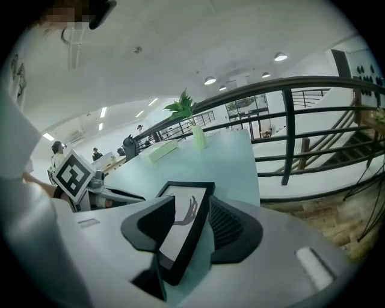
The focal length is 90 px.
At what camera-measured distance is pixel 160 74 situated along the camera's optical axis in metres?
2.522

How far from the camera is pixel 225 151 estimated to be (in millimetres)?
346

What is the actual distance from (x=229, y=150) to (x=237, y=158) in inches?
2.79

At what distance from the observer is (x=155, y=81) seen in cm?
258.5

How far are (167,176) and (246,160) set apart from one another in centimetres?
28.2

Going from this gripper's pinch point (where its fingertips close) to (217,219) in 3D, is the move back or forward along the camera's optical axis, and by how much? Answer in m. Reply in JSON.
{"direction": "back", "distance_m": 0.031}

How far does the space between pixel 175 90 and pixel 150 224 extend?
469.0 centimetres

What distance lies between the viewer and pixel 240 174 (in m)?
0.212

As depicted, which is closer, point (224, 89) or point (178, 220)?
point (178, 220)

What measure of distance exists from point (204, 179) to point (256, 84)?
68.1 centimetres

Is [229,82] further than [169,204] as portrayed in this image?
Yes

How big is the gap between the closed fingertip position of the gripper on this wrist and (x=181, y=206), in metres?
0.095

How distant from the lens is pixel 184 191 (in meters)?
0.219

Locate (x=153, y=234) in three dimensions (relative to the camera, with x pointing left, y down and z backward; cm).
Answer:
(3.3, 7.1, -6.1)

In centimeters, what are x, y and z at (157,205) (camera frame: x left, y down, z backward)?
(3.0, 4.7, -7.3)

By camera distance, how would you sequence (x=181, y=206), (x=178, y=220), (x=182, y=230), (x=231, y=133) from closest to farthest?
1. (x=182, y=230)
2. (x=178, y=220)
3. (x=181, y=206)
4. (x=231, y=133)

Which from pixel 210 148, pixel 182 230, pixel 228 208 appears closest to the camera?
pixel 228 208

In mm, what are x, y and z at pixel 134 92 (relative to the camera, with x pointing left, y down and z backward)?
(1714, -1897, -2237)

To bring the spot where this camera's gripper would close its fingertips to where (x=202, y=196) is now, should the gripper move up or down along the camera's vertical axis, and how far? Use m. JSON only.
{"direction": "down", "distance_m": 0.041}

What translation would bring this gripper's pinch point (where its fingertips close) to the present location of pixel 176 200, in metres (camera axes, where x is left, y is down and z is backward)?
(0.026, 0.058, -0.093)

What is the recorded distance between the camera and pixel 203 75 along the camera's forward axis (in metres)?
3.906

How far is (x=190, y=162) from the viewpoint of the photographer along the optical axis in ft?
1.232

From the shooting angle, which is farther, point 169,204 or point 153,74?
point 153,74

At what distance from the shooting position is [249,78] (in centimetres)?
388.8

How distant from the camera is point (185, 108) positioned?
37.9 cm

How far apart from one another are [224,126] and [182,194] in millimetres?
649

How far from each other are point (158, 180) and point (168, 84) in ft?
13.506
